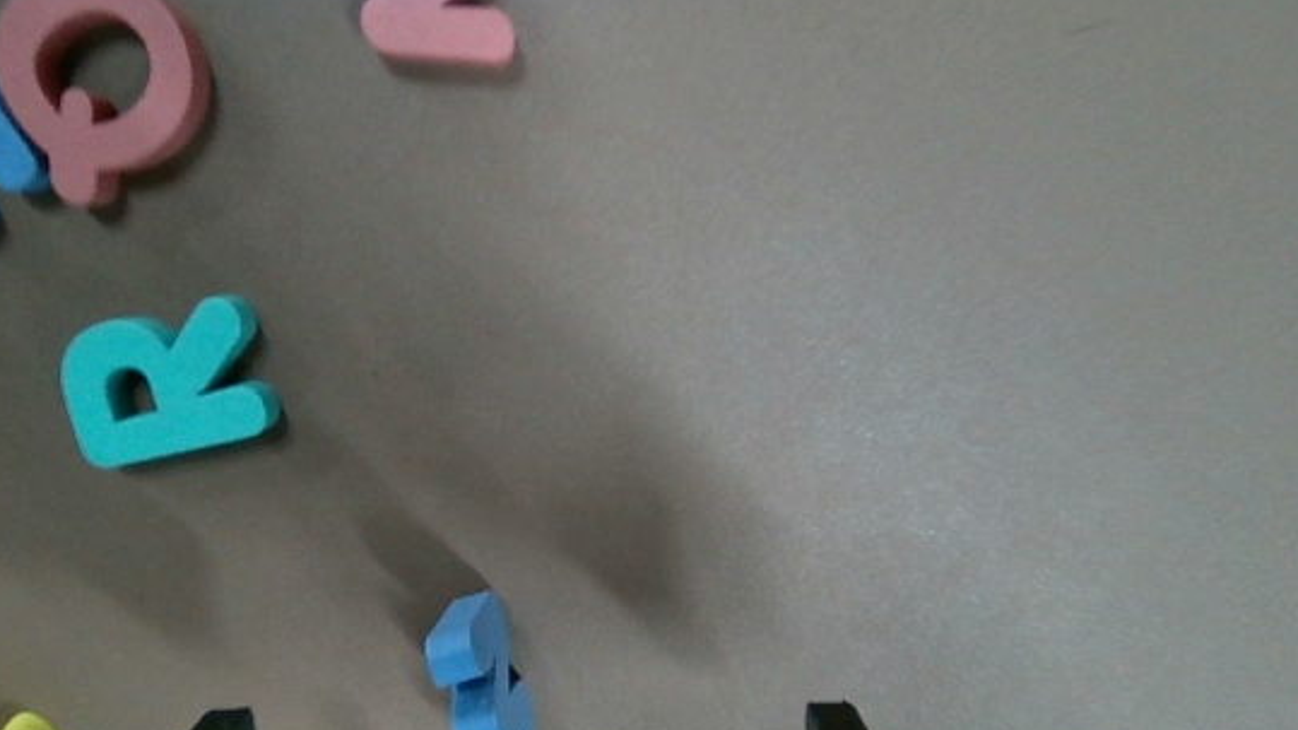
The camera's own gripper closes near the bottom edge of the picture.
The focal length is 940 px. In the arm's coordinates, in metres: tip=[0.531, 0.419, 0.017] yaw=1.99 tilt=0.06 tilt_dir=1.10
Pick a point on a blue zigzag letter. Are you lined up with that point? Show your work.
Blue zigzag letter: pixel (482, 728)
Where the gripper would land: (534, 691)
Error right in the image ≈ -0.009 m
Error up in the image ≈ 0.004 m
Image right, in the arm's axes = (cos(yaw), sin(yaw)) = (cos(1.99), sin(1.99)) = (-0.407, 0.913)
Image up, in the arm's axes = (-sin(yaw), cos(yaw)) = (-0.913, -0.407)
Move = error right × image right + error up × image up = -0.009 × (-0.407, 0.913) + 0.004 × (-0.913, -0.407) = (0.000, -0.010) m
New position = tip + move = (0.531, 0.419) + (0.000, -0.010) = (0.531, 0.409) m
Length of the move = √(0.000² + (-0.010)²) = 0.010 m
Lined up (within 0.02 m)? 0.010 < 0.02, so yes
